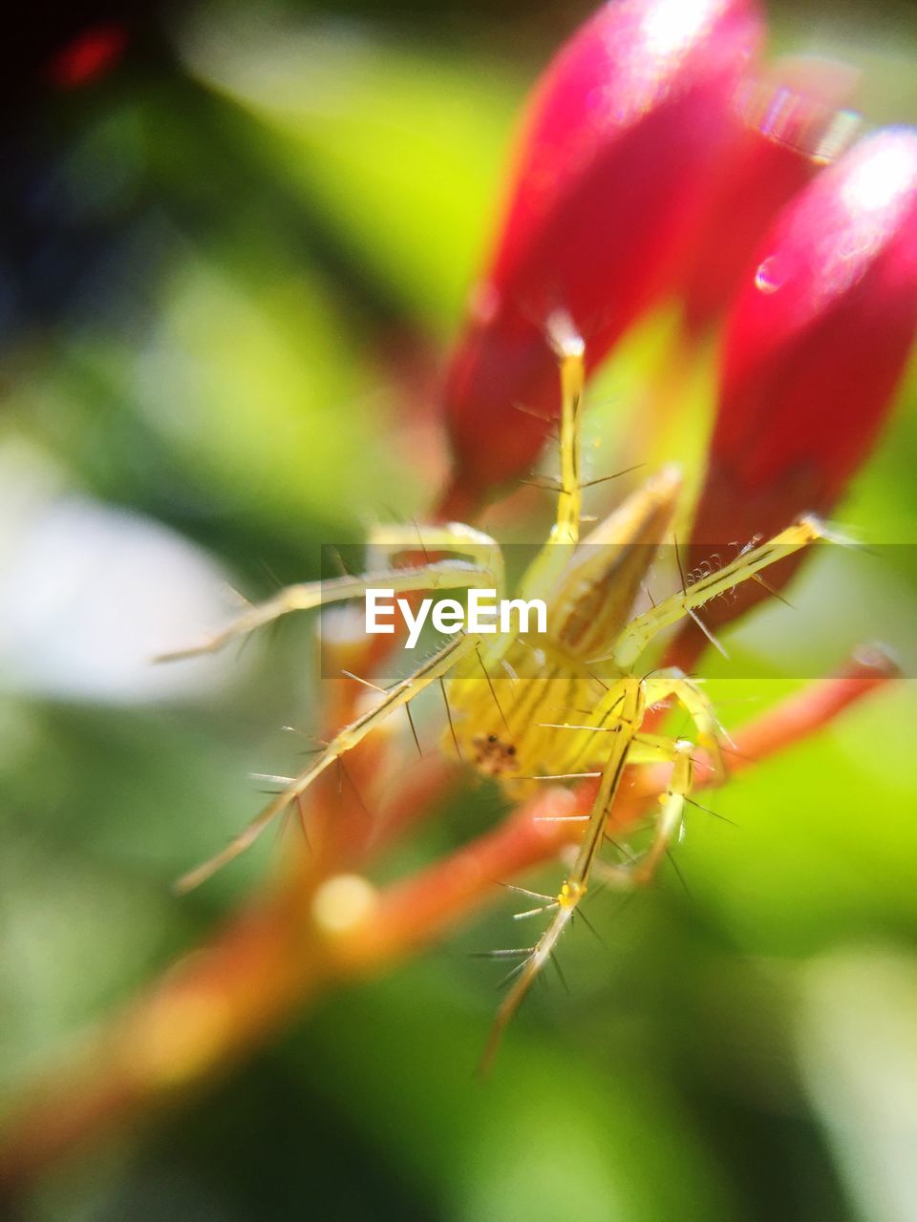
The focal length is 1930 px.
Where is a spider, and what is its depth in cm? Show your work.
Pixel: (545, 671)
Edge pixels: (490, 1056), (668, 470)
Span in pixels = √((668 - 490)² + (1056 - 470)²) = 612 px
Actual span ≈ 1.4 cm
Depth = focal length × actual span / span in pixels = 1930 × 1.4 / 612 = 4.4 cm
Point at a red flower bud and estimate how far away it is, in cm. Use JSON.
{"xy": [764, 173], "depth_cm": 5.0}
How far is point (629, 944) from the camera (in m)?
0.062
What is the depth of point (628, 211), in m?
0.045
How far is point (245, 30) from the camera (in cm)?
6.2
